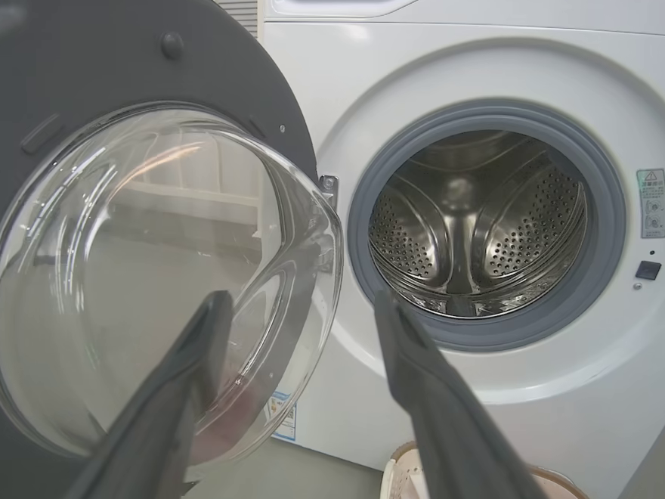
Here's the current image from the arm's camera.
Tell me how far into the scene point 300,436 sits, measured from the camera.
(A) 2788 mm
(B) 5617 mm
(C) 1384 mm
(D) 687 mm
D
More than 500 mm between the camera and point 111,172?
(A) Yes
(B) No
B
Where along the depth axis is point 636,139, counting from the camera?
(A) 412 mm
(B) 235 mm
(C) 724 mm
A
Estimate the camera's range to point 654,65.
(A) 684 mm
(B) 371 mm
B
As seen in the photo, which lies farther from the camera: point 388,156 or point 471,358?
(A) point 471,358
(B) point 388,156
A
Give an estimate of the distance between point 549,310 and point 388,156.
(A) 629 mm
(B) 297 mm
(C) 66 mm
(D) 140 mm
B
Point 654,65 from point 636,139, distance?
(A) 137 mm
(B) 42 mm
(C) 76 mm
C
